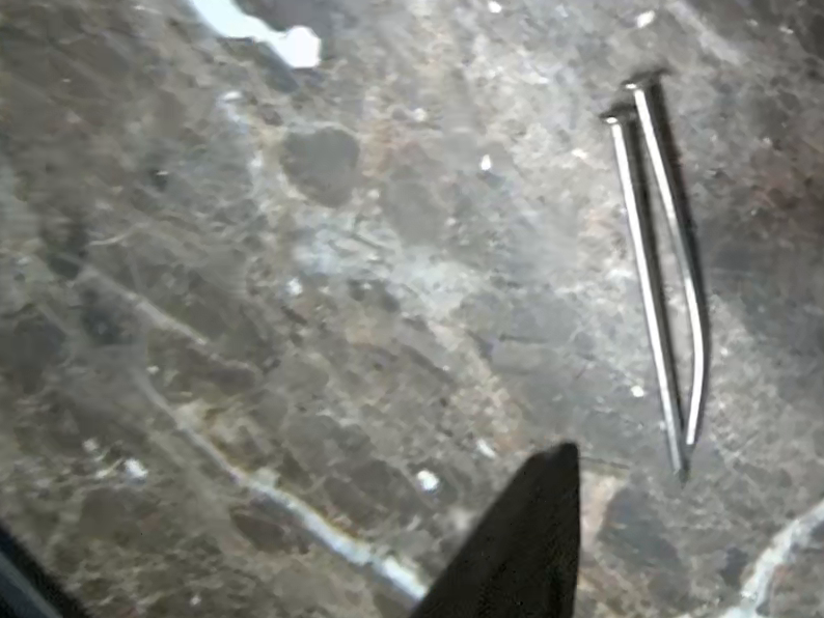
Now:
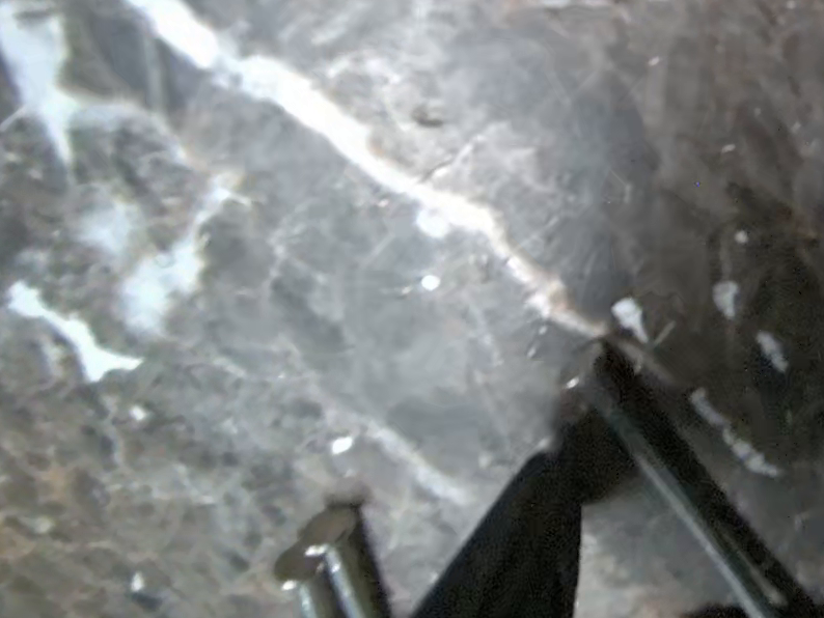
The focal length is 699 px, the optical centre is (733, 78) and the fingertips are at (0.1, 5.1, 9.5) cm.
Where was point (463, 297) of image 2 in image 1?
out of view
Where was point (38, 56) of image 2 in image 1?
out of view
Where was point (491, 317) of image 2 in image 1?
out of view
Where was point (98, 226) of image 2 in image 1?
out of view
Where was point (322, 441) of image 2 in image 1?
[630, 16]
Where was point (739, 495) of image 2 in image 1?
out of view
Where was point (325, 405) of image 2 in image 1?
out of view
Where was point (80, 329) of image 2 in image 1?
out of view
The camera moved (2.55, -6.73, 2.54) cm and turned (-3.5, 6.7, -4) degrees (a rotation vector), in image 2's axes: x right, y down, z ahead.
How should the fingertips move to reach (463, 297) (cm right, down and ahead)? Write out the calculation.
Match in image 1: out of view, so can't triangulate
Depth ≈ 9.2 cm
Right of the camera ≈ -3.6 cm
Down from the camera ≈ 2.7 cm
From the fingertips = (right, down, depth) - fingertips = (-3.6, 2.7, 9.2) - (0.1, 5.1, 9.5) = (-3.7, -2.4, -0.3) cm
Between the fingers? no
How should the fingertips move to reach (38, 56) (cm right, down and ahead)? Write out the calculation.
Match in image 1: out of view, so can't triangulate
Depth ≈ 8.5 cm
Right of the camera = (x - centre x) × depth / focal length = (38 - 733) × 8.5 / 699 = -8.5 cm
Down from the camera = (y - centre y) × depth / focal length = (56 - 78) × 8.5 / 699 = -0.3 cm
From the fingertips = (right, down, depth) - fingertips = (-8.5, -0.3, 8.5) - (0.1, 5.1, 9.5) = (-8.6, -5.4, -1.0) cm
Between the fingers? no
